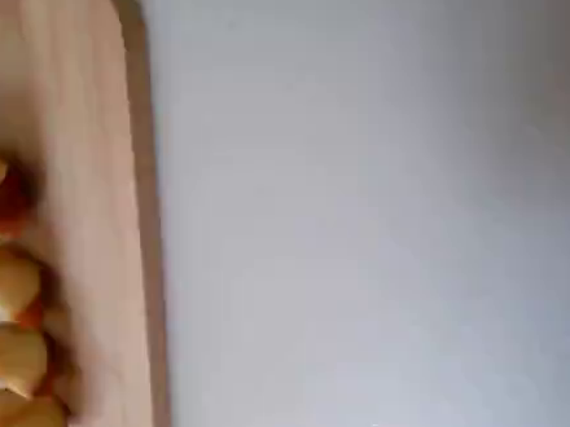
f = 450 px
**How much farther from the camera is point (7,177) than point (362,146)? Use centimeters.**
Approx. 7.2 centimetres

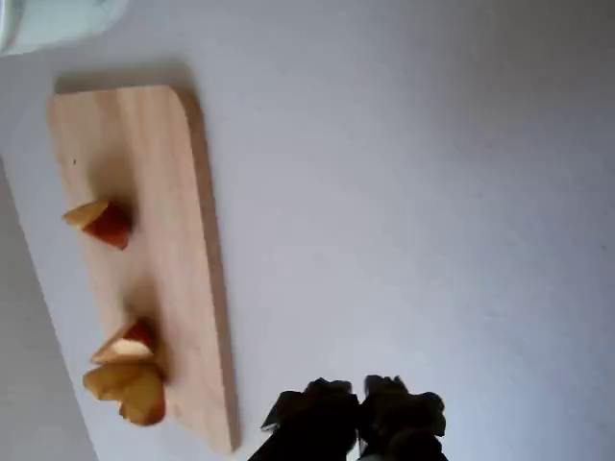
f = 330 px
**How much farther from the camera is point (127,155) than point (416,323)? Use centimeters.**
Approx. 5.5 centimetres

